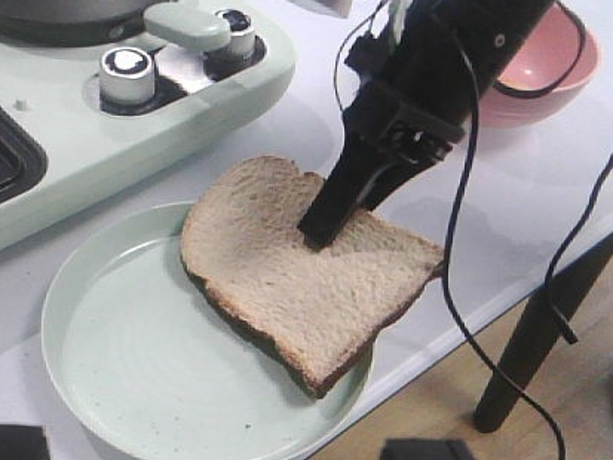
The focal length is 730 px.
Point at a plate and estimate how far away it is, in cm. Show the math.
Position in the image: (152, 370)
Edge pixels: (69, 257), (299, 454)
Size in the image = √((299 - 69)² + (454 - 257)²) = 303 px
Actual size ≈ 17.2 cm
Distance from the camera = focal length × actual size / size in the image = 730 × 17.2 / 303 = 41.4 cm
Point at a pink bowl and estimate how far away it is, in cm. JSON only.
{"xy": [551, 49], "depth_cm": 56.5}
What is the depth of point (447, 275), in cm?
44.9
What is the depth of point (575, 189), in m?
0.52
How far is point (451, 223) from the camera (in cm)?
44.1
